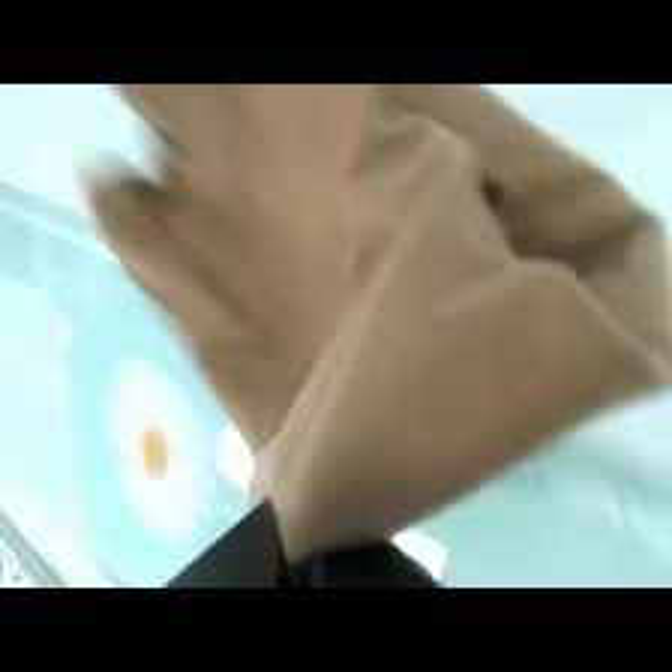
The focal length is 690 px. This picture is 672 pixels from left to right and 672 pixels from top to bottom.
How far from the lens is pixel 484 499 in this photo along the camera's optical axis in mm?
289

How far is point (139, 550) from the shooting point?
20.48 inches

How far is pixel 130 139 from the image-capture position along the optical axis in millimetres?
438

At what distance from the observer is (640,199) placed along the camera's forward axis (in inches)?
8.85

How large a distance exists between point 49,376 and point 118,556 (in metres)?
0.164

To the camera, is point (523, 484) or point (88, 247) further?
point (88, 247)

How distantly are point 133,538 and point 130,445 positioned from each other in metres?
0.075

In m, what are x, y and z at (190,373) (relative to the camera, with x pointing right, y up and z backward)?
(-0.064, 0.000, -0.433)

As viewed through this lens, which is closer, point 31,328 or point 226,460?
point 226,460

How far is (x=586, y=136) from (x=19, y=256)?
489 millimetres

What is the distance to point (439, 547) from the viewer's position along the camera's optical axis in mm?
311

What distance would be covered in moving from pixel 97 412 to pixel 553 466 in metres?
0.370

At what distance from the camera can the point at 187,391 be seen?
0.439 metres

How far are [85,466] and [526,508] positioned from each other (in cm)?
39.2

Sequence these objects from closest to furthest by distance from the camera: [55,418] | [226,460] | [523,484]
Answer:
[523,484] < [226,460] < [55,418]

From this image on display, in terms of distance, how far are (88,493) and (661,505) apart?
445 mm

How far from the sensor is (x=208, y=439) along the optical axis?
1.410 ft

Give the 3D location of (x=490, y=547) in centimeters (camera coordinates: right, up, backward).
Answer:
(8.4, -7.4, -29.0)

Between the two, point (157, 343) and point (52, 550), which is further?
point (52, 550)

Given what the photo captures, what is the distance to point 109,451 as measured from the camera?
1.740 ft

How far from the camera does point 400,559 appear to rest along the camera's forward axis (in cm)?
14.4

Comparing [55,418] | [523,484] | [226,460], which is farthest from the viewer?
[55,418]

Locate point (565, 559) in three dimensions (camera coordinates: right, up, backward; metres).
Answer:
(0.106, -0.072, -0.266)
